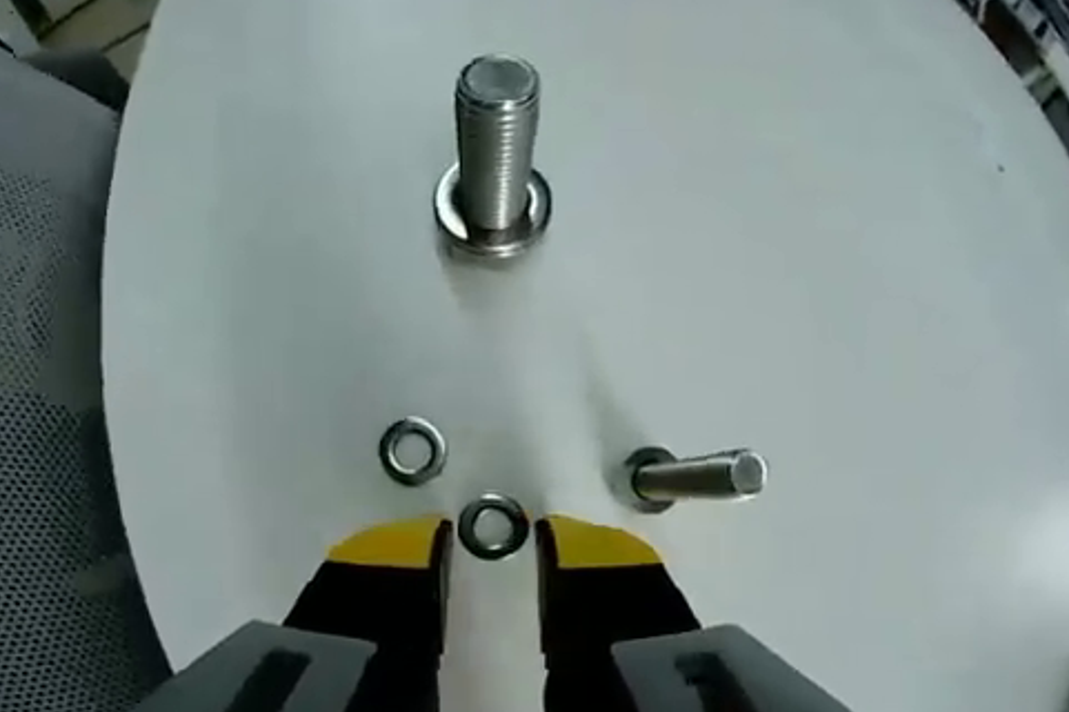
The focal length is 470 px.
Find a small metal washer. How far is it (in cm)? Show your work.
Position in the image: (412, 426)
Opposite edges: (393, 423), (430, 479)
Apparent span = √((430 − 393)² + (479 − 423)²) = 67 px
Actual span ≈ 1.9 cm
Distance = focal length × actual span ÷ apparent span = 470 × 1.9 ÷ 67 = 13.3 cm
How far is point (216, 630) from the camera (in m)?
0.11
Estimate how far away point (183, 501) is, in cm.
12.6
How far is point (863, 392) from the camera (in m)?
0.13
